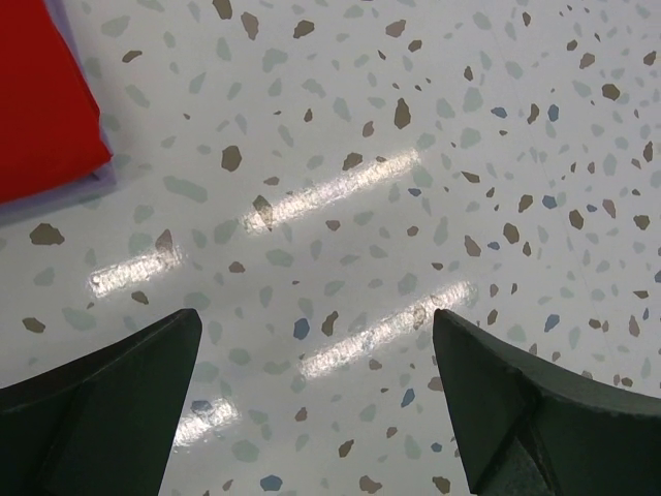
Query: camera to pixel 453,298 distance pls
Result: around 331 mm
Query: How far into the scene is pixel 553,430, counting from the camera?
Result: around 69 mm
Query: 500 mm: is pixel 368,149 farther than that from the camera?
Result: no
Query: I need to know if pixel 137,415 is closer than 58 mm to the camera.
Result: no
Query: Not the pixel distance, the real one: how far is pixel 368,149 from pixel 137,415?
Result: around 259 mm
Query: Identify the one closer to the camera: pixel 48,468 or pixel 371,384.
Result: pixel 48,468
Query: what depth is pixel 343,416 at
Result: around 306 mm
